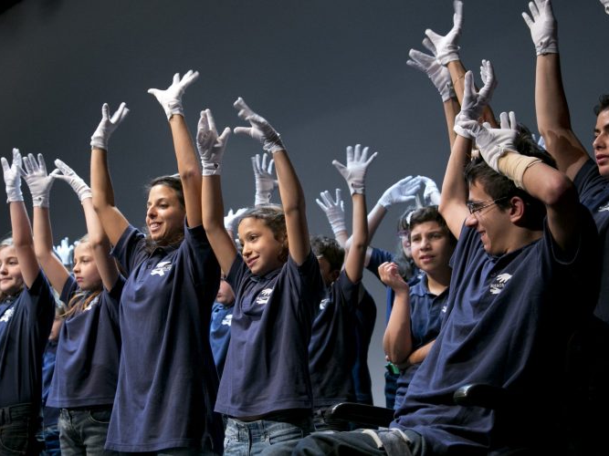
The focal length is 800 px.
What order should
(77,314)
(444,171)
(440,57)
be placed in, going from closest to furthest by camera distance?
(440,57)
(77,314)
(444,171)

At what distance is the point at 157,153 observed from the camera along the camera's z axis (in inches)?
223

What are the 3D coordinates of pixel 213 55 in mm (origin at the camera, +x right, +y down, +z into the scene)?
(-615, -1166, 5400)

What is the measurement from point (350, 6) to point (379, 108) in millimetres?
663

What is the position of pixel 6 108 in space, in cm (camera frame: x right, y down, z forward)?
(-278, -111, 741)

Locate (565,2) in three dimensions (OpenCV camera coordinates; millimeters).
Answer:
(1201, -1040, 3743)

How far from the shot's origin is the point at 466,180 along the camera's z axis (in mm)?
2320

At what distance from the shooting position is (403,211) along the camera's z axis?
437 cm

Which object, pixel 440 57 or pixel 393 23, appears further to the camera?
pixel 393 23

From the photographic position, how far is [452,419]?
5.89 feet

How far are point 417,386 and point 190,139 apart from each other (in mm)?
1408

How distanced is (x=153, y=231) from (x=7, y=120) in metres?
4.97

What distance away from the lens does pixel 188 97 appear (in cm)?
541

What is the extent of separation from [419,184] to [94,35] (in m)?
3.63

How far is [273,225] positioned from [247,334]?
0.45 metres

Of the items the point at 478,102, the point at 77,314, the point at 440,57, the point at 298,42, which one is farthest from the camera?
the point at 298,42

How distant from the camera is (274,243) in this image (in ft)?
9.80

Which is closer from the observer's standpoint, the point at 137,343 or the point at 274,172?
the point at 137,343

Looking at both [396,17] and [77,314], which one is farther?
[396,17]

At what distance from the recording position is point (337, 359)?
336cm

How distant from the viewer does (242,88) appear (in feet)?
16.8

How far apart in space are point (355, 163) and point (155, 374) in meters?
1.48

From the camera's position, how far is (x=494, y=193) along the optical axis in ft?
6.60
